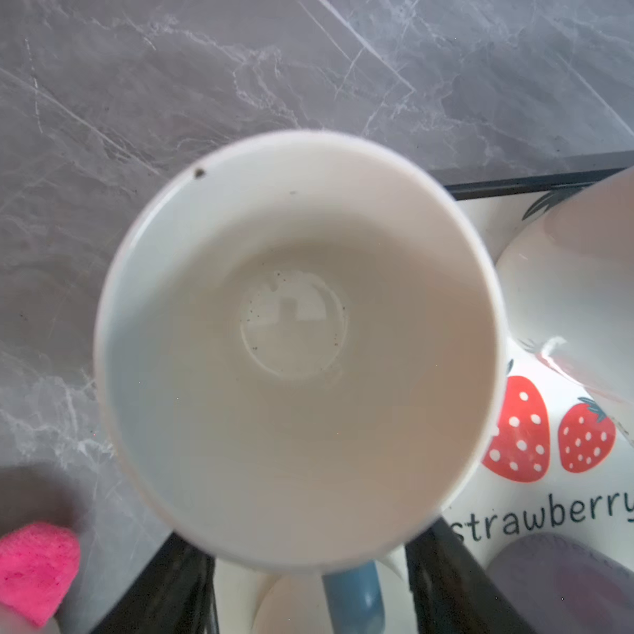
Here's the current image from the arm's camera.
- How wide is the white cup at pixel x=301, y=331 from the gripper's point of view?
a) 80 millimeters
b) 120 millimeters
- a)
